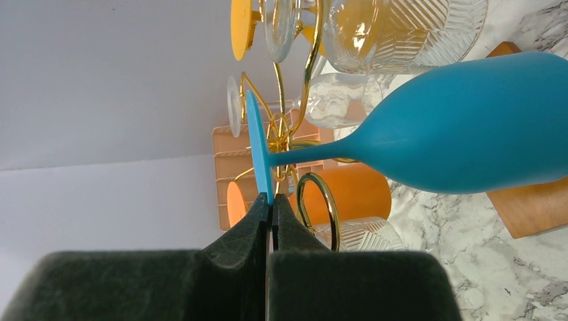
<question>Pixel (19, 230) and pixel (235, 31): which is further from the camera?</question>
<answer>pixel (19, 230)</answer>
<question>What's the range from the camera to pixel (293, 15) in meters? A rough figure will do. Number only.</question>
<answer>0.15</answer>
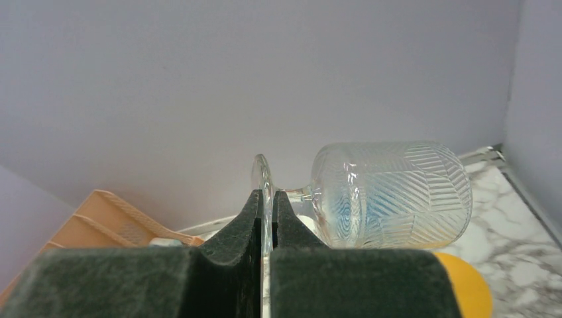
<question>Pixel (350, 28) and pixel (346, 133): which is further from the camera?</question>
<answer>pixel (346, 133)</answer>
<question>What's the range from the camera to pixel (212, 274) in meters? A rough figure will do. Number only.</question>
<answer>0.04</answer>
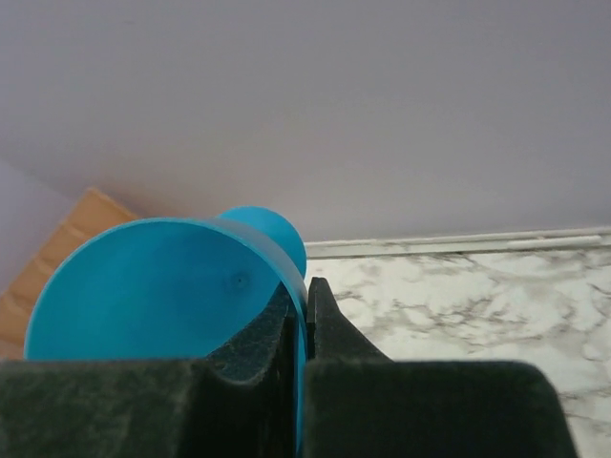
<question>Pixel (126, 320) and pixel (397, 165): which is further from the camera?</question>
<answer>pixel (397, 165)</answer>
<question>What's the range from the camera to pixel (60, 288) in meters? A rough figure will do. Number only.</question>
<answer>0.14</answer>
